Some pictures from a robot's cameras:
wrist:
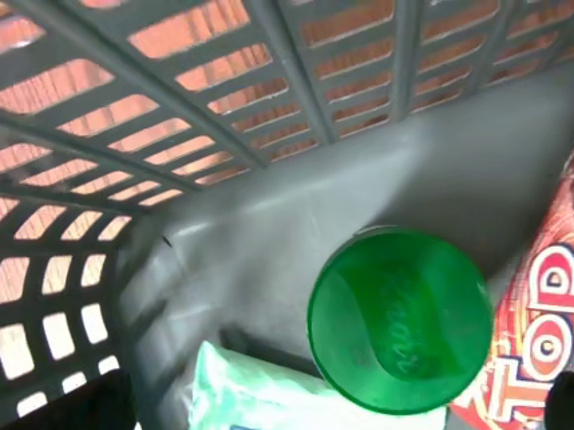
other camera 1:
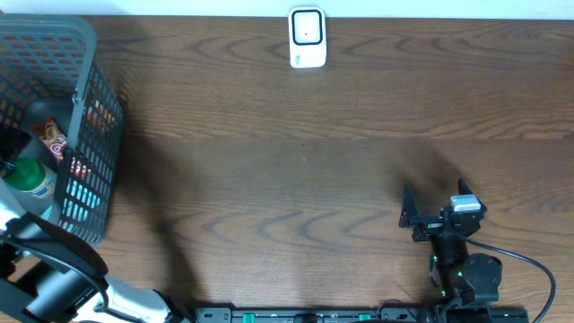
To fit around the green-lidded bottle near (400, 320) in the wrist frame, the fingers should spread 0.06 metres.
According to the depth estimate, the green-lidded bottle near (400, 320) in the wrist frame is 0.15 metres from the camera.
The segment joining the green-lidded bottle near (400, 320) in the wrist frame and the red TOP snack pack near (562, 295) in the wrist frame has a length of 0.11 metres.
